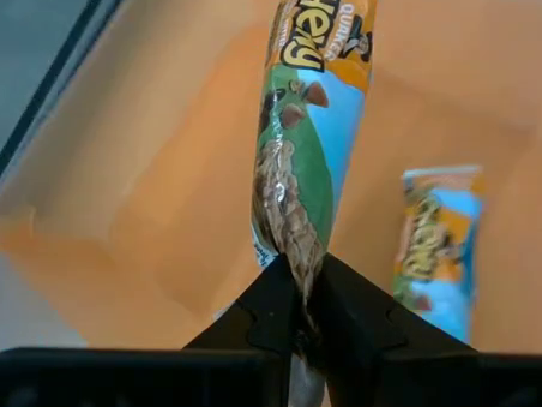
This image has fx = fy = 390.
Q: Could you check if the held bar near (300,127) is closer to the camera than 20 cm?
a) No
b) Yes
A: b) Yes
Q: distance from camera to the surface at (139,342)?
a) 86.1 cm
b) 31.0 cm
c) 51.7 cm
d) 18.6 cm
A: d) 18.6 cm
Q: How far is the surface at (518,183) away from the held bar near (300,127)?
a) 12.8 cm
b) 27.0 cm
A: a) 12.8 cm
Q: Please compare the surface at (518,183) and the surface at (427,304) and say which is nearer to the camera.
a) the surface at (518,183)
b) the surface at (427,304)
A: b) the surface at (427,304)
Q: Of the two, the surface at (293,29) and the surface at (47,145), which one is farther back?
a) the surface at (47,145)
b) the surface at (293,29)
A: a) the surface at (47,145)
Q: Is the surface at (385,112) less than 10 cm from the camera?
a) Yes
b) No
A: b) No
